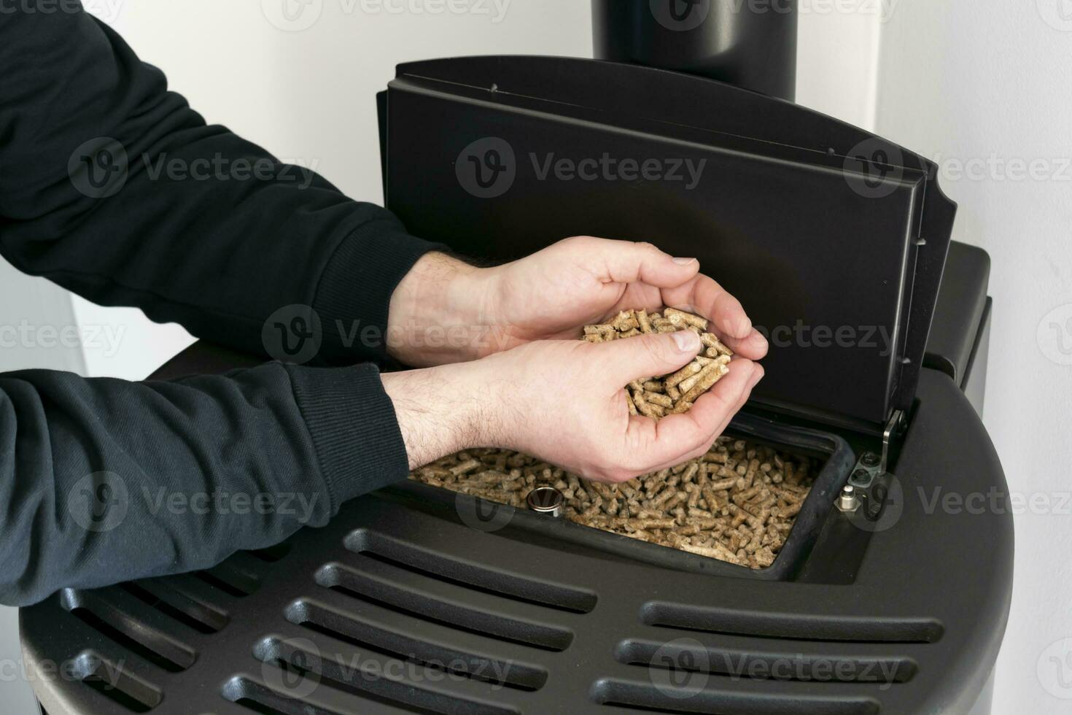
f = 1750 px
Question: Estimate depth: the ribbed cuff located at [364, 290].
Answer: about 1.045 metres

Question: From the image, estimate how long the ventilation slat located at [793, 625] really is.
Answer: about 0.146 metres

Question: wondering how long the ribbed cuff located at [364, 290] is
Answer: about 0.092 metres

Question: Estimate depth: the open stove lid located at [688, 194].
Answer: about 0.963 metres

